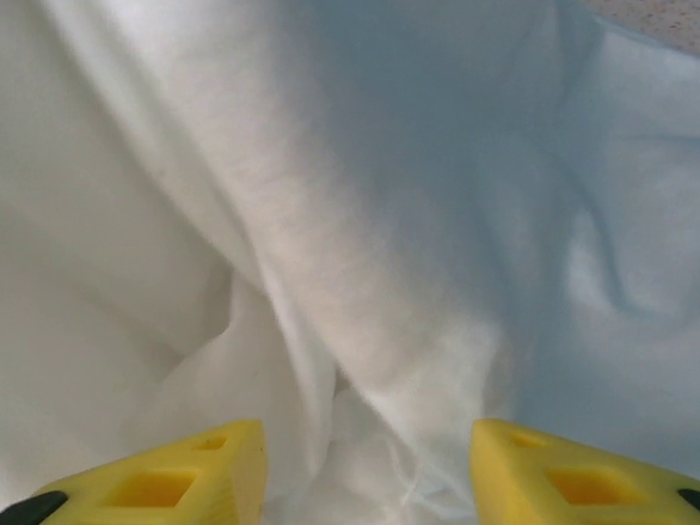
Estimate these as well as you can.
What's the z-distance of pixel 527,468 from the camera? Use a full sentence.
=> The distance between the lens and pixel 527,468 is 6.9cm.
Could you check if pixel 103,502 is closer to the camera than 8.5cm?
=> yes
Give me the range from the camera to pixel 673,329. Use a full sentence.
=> The depth of pixel 673,329 is 17.9cm.
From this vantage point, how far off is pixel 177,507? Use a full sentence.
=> Seen from the camera, pixel 177,507 lies at a depth of 6.1cm.
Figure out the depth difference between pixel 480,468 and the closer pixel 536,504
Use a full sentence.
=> Pixel 480,468 sits deeper in the scene than pixel 536,504, by 2.6cm.
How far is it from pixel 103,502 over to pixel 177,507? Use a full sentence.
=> The Euclidean distance from pixel 103,502 to pixel 177,507 measures 1.1cm.
